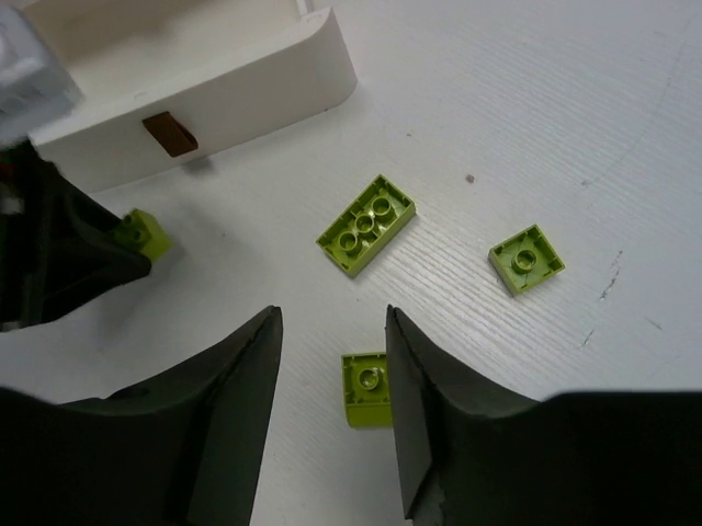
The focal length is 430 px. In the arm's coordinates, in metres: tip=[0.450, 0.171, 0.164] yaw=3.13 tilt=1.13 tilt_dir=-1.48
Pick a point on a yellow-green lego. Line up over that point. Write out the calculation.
Yellow-green lego: pixel (366, 389)
Going straight down, the gripper lands at: (388, 343)
Gap right in the image ~ -0.011 m
Gap up in the image ~ -0.030 m
Image right, in the arm's axes = (cos(yaw), sin(yaw)) = (cos(3.13), sin(3.13)) = (-1.000, 0.012)
Image up, in the arm's axes = (-sin(yaw), cos(yaw)) = (-0.012, -1.000)
Move = gap right * image right + gap up * image up = -0.011 * (-1.000, 0.012) + (-0.030) * (-0.012, -1.000) = (0.011, 0.030) m
Goal = tip + move = (0.450, 0.171) + (0.011, 0.030) = (0.461, 0.201) m
Length of the move = sqrt(0.011**2 + 0.030**2) = 0.032 m
Lined up before the move (within 0.02 m)? 0.032 >= 0.02, so no
